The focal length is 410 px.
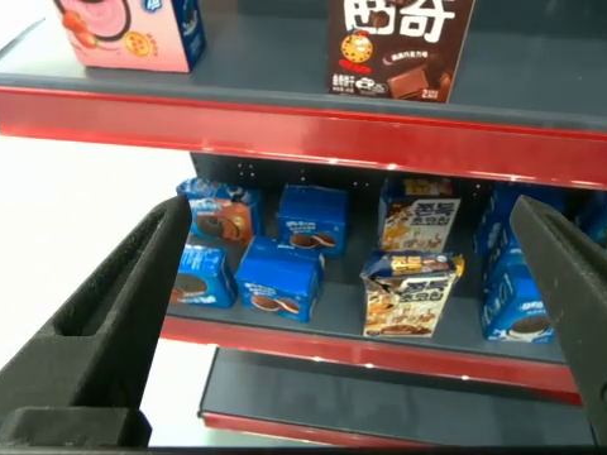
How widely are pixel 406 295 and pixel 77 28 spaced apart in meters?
0.44

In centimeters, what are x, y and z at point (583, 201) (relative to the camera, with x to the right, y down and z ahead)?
(45.2, -4.2, 65.2)

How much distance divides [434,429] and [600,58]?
829 millimetres

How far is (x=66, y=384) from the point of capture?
7.1 cm

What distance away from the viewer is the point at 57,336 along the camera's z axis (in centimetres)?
7.9

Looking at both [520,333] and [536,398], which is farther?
[536,398]

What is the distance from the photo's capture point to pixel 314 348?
639 millimetres

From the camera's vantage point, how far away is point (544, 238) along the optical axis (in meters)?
0.11

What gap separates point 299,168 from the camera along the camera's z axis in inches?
29.10

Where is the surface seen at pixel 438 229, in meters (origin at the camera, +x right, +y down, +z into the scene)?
(0.207, 0.003, 0.632)

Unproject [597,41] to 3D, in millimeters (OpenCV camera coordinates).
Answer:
(260, -165, 357)

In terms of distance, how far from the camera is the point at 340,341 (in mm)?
624

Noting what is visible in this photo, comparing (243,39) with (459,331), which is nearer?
(243,39)

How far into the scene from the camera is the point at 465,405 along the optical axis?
93.7 centimetres

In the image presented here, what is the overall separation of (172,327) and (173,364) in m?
0.50

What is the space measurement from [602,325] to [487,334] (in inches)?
22.78

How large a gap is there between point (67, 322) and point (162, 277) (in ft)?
0.09

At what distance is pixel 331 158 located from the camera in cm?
31.3

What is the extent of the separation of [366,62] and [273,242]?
381 millimetres

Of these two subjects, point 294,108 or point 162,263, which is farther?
point 294,108

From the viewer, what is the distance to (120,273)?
0.320ft

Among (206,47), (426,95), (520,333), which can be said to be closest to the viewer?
(426,95)

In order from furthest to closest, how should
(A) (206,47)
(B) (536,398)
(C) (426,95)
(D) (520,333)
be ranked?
1. (B) (536,398)
2. (D) (520,333)
3. (A) (206,47)
4. (C) (426,95)
